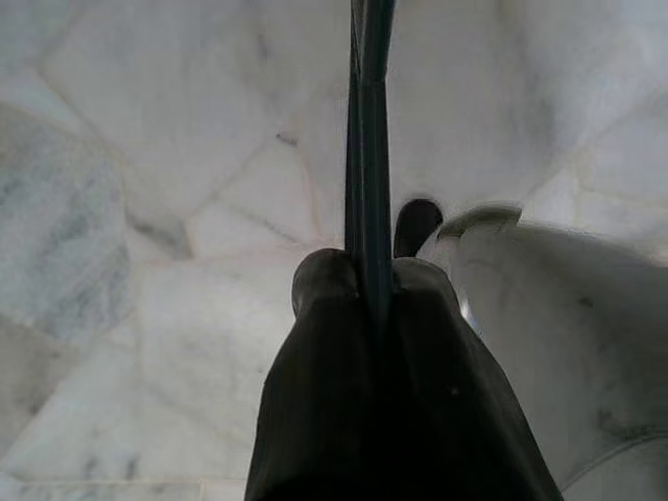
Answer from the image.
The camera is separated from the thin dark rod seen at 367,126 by 0.077 metres.
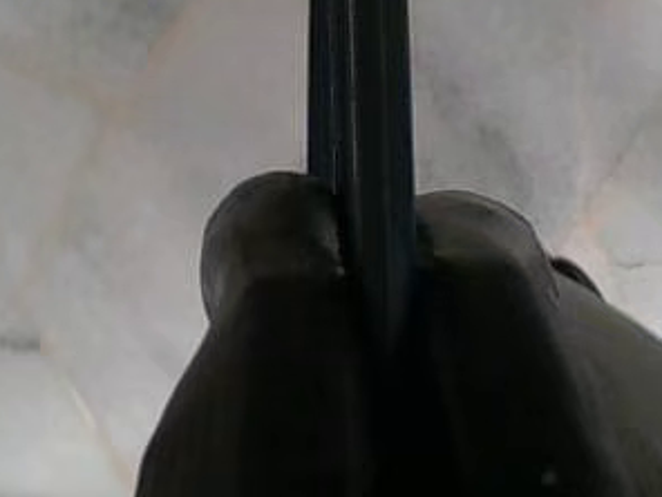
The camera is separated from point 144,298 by 0.640 metres.
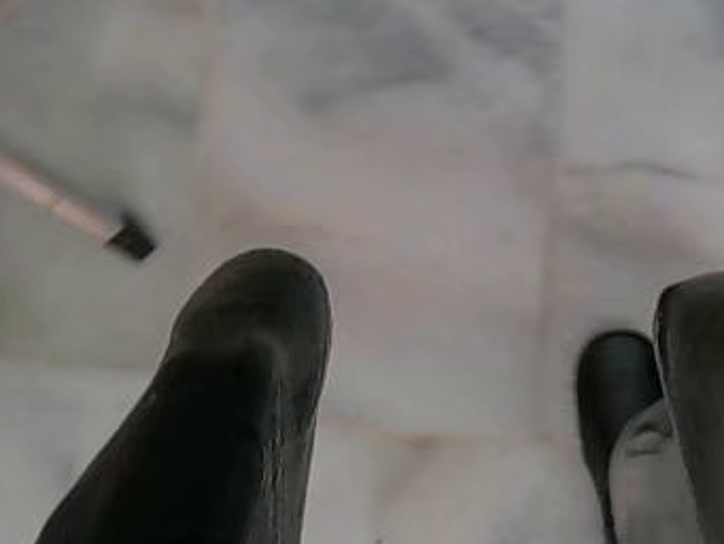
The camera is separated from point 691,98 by 0.597 metres.
